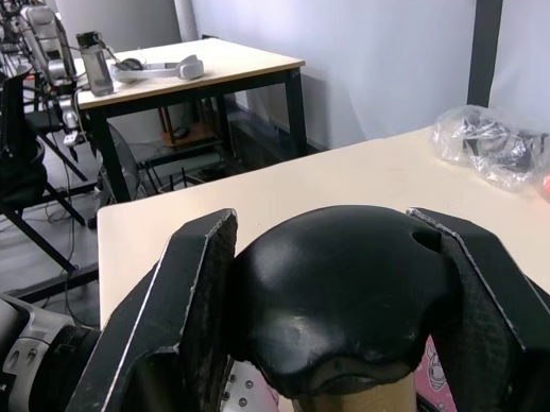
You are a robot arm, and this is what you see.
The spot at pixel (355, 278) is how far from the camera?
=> 7 cm
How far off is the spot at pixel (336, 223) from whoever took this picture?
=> 8 cm
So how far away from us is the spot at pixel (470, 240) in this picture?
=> 7 cm
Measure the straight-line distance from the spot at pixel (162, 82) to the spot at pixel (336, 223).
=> 154 cm
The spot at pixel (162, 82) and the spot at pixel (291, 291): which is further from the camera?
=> the spot at pixel (162, 82)
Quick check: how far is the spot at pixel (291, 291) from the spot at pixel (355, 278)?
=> 1 cm
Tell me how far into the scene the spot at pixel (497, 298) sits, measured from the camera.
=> 6 cm
